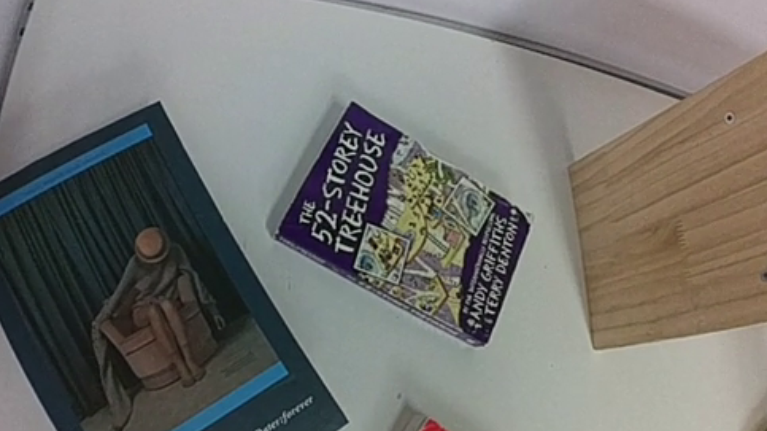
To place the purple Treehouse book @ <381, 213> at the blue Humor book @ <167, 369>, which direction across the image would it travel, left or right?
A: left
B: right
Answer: A: left
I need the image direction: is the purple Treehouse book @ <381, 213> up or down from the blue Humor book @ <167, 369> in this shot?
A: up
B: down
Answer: A: up
